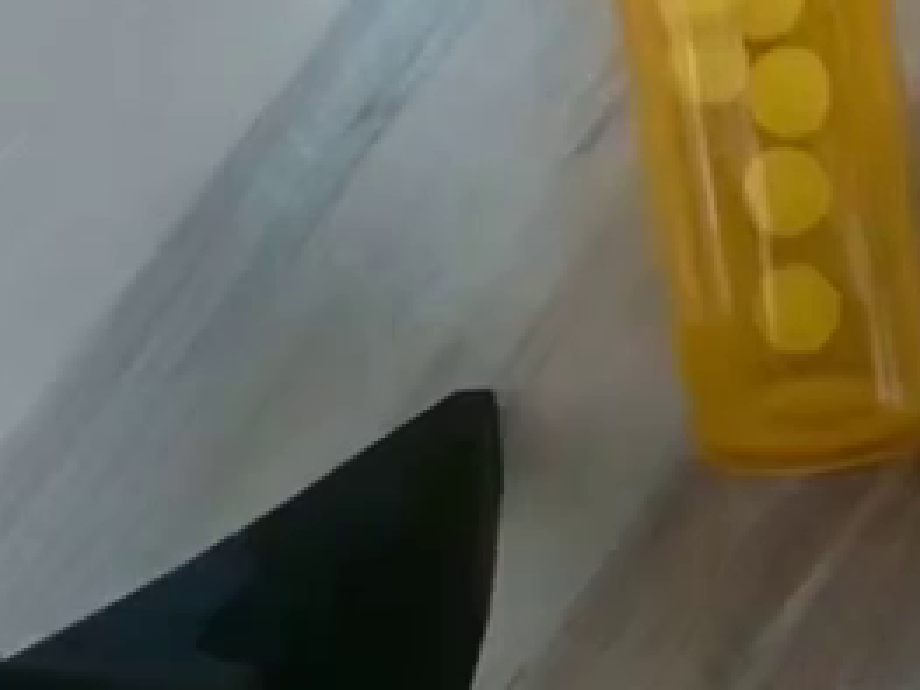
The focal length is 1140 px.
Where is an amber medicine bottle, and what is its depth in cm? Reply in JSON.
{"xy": [764, 89], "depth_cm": 9.6}
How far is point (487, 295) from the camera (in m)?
0.111
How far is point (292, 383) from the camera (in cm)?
11.2
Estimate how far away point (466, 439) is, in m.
0.093
